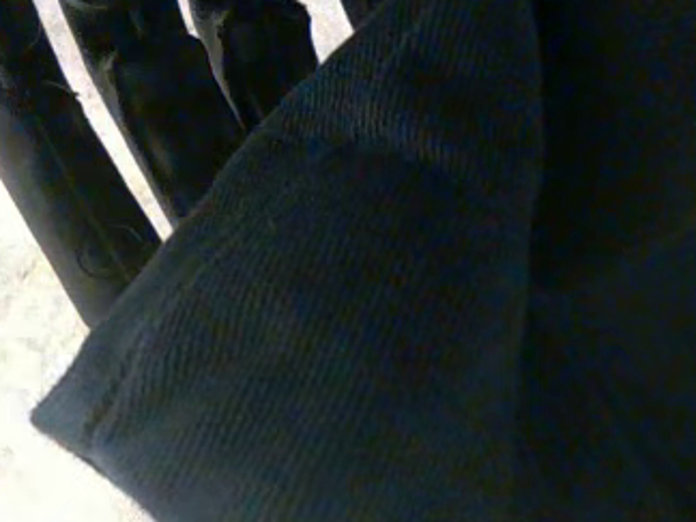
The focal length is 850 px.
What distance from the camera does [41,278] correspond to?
25.48 inches

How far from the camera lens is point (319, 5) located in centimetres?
72.0

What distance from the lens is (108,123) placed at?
0.661 m

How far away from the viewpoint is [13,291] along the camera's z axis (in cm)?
64.1

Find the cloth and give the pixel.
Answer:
[523,452]
